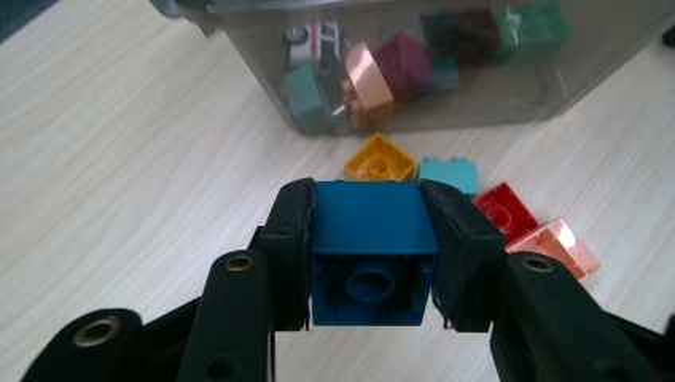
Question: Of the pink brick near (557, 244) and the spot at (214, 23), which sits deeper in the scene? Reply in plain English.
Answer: Seen from the camera, of the pink brick near (557, 244) and the spot at (214, 23) the further one is the pink brick near (557, 244).

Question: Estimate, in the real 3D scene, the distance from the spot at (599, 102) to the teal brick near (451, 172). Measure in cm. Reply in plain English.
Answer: Measured in 3D, the distance from the spot at (599, 102) to the teal brick near (451, 172) is 13 cm.

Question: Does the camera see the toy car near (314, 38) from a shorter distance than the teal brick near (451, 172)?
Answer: Yep

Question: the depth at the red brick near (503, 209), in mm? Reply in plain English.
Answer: The z-distance from the camera to the red brick near (503, 209) is 194 mm.

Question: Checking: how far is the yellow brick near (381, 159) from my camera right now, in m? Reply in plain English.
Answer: In camera coordinates, the yellow brick near (381, 159) has a depth of 0.21 m.

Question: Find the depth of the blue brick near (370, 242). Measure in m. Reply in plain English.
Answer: Measured from the camera, the blue brick near (370, 242) is 0.09 m away.

